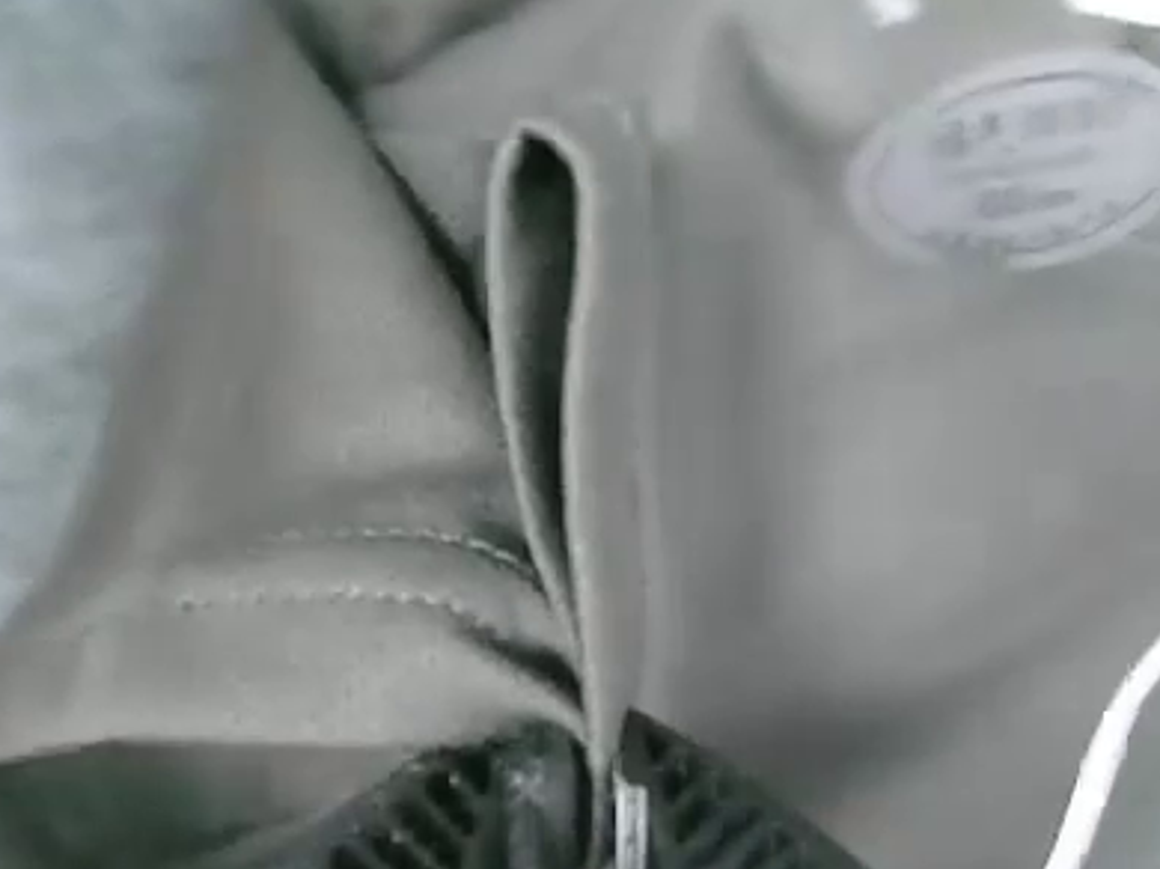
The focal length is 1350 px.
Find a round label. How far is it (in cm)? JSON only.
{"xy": [1009, 156], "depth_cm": 16.3}
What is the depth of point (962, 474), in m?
0.170
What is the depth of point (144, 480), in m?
0.158
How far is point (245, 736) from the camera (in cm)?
15.0
